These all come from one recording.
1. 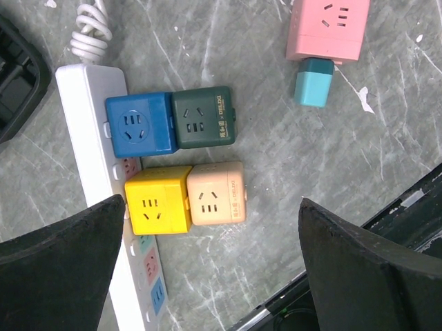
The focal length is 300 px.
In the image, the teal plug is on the right.
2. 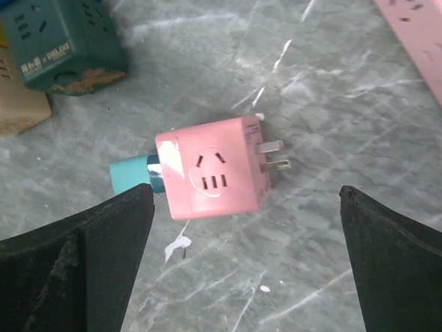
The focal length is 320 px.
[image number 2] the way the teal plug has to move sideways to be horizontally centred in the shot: right.
